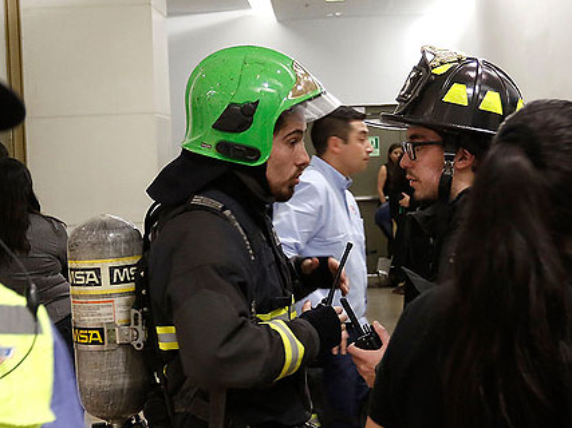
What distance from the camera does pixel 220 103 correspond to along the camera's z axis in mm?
2262

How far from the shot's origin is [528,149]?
1.31m

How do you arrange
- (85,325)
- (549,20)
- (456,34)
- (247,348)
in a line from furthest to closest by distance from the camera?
(456,34)
(549,20)
(85,325)
(247,348)

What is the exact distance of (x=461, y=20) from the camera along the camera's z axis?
11145 millimetres

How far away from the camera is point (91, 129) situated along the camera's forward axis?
8.51 meters

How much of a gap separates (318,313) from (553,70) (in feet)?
16.3

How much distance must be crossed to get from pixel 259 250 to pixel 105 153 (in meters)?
6.61

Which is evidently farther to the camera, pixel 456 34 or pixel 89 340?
pixel 456 34

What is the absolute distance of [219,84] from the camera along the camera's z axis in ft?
7.51

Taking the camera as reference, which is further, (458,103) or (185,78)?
(185,78)

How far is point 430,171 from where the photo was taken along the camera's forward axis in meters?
2.44

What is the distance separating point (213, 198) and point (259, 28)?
10337 millimetres

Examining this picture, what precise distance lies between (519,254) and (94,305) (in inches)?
51.5

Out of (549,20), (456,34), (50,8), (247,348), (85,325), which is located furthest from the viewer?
(456,34)

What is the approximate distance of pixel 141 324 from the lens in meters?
2.23

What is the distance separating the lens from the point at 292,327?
2.10 m

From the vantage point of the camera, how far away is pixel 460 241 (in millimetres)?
1282

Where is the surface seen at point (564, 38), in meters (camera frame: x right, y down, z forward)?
(1.96, -1.24, 6.23)

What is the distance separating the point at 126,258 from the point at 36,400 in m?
1.07

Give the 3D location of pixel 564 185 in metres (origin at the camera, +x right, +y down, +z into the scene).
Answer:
(0.40, -0.04, 1.28)

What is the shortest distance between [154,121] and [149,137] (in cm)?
16

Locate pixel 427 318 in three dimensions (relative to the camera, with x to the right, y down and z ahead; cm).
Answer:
(21, 16, 133)

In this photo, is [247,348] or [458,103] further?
[458,103]
